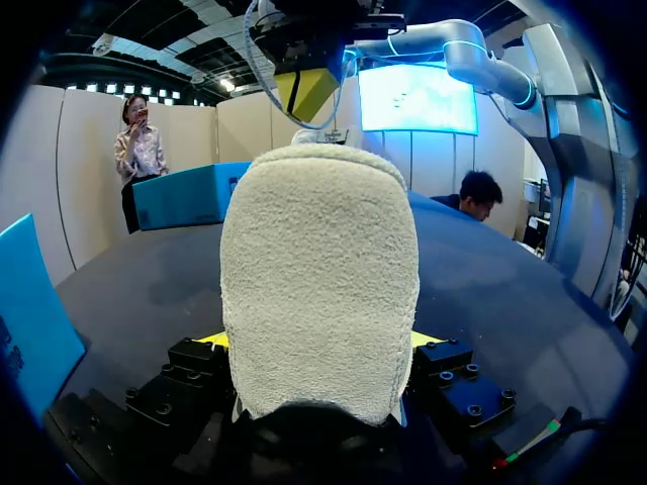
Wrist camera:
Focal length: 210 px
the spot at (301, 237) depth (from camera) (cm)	5
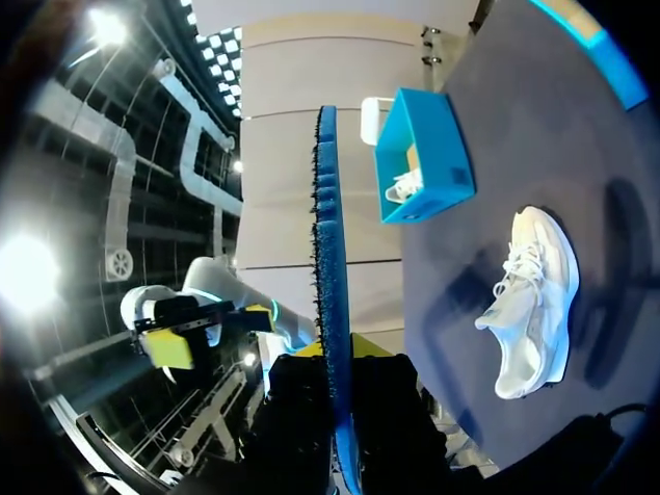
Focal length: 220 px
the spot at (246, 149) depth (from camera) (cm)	182
